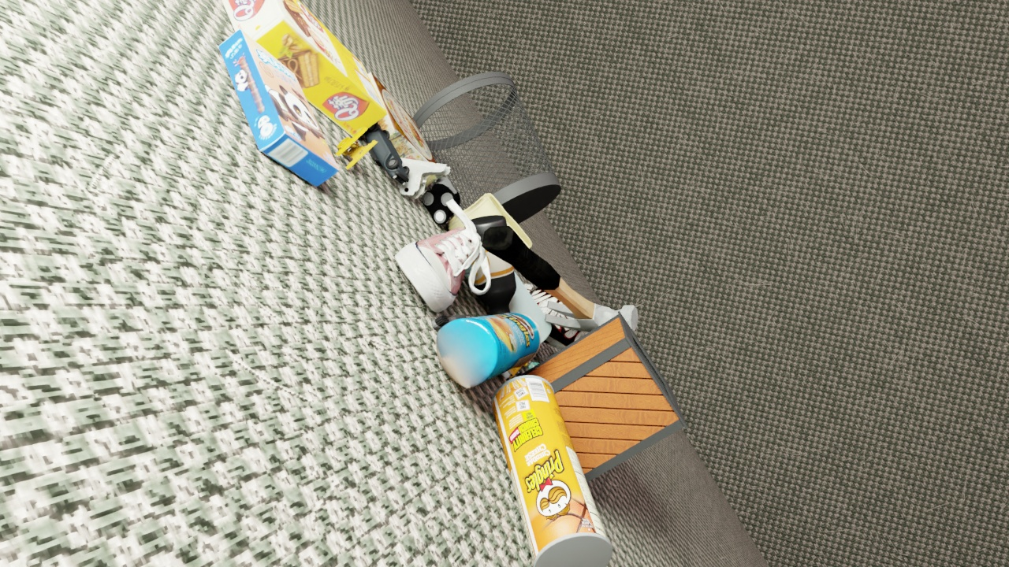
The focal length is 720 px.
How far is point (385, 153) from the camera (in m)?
1.009
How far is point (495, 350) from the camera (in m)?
0.799
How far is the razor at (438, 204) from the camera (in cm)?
118.8
